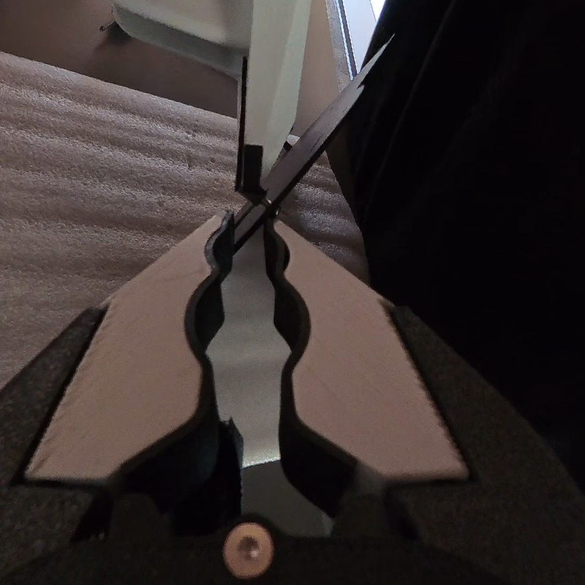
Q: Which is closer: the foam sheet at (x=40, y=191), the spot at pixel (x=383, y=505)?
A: The spot at pixel (x=383, y=505), I think.
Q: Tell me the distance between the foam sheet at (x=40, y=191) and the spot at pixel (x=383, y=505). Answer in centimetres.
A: roughly 25.7 centimetres
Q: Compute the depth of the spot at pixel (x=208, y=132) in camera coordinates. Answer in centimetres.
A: I'd estimate 35.2 centimetres.
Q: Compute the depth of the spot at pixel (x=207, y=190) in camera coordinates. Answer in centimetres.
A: Approximately 32.1 centimetres.
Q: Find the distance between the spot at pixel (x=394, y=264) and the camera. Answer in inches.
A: Maybe 14.1 inches.
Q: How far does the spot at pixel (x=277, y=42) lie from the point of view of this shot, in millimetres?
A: 112 millimetres, roughly.
